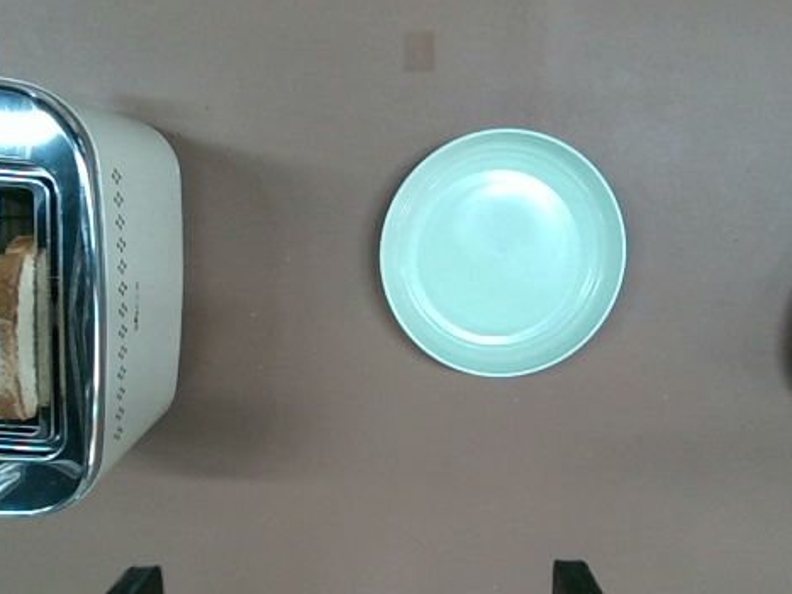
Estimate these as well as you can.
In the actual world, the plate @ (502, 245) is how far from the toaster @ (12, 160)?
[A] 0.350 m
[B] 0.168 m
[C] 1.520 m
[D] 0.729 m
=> [A] 0.350 m
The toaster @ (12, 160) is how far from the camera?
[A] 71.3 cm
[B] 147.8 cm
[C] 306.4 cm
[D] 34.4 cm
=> [D] 34.4 cm
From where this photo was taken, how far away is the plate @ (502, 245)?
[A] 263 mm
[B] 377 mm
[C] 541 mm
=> [C] 541 mm
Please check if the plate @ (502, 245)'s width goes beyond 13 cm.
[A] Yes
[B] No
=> [A] Yes
